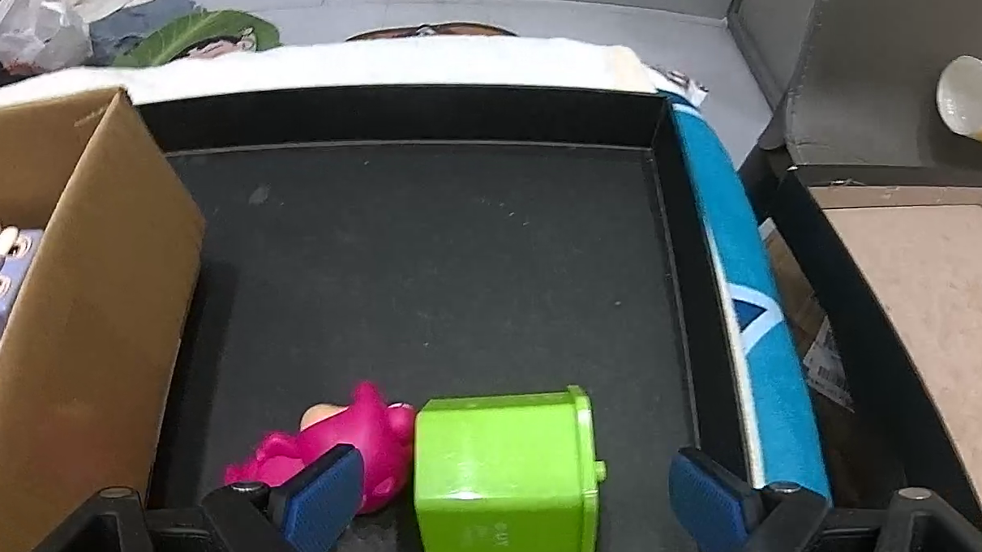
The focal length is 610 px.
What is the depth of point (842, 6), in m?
0.345
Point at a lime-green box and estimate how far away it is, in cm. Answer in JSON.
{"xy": [504, 475], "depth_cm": 16.2}
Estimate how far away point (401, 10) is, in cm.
116.2
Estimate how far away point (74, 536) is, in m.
0.065
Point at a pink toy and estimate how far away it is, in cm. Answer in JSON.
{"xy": [378, 427], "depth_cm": 18.2}
